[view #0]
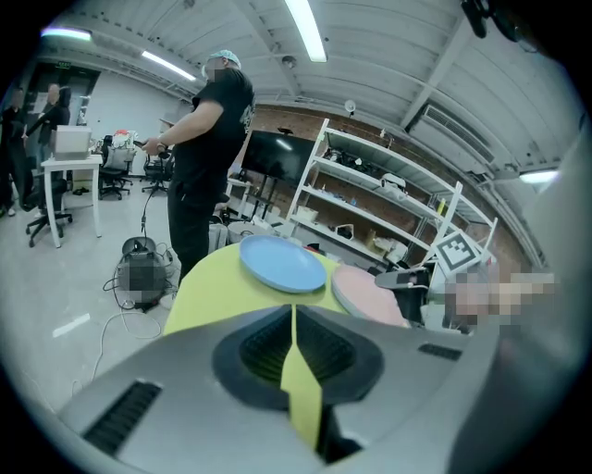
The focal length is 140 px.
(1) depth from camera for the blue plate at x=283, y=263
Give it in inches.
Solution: That's 15.8 in.
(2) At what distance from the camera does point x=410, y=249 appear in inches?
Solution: 75.4 in or so.
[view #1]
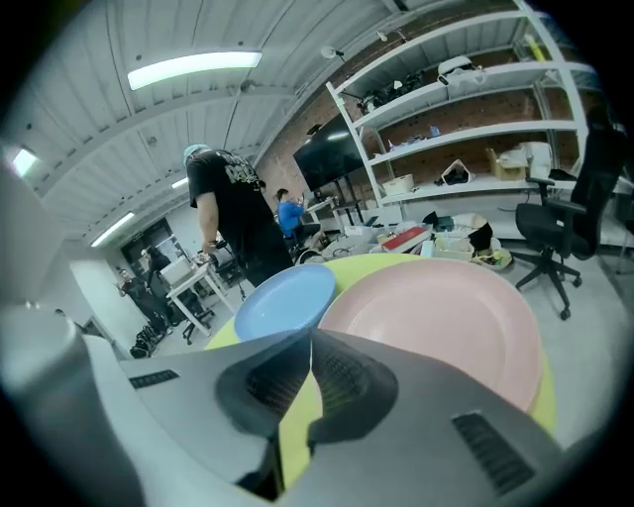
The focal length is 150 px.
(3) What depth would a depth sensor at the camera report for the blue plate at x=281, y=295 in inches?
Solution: Maybe 14.8 in.
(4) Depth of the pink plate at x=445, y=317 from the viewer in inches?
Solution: The pink plate at x=445, y=317 sits about 5.8 in away.
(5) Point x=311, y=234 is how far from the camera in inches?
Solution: Around 91.4 in.
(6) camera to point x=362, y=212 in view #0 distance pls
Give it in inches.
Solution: The camera is 62.2 in from point x=362, y=212 in view #0.
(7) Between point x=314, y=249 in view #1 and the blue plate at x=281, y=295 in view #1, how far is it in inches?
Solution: I get 78.0 in.
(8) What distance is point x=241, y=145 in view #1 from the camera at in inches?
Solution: 112.8 in from the camera.
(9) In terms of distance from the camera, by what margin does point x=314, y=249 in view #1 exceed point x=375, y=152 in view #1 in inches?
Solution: Around 27.7 in deeper.
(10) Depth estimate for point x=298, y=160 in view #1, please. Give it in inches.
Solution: The depth is 84.3 in.
